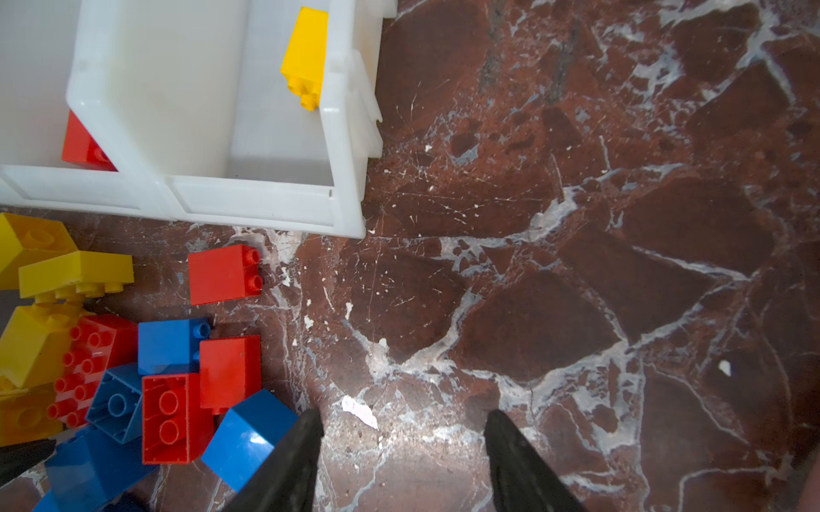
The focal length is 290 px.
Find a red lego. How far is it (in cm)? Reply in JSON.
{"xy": [223, 271], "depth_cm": 18.4}
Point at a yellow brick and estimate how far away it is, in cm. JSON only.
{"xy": [303, 65], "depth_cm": 16.4}
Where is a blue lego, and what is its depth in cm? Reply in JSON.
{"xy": [257, 422], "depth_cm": 16.3}
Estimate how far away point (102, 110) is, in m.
0.130
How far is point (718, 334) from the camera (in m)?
0.155
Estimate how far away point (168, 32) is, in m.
0.153
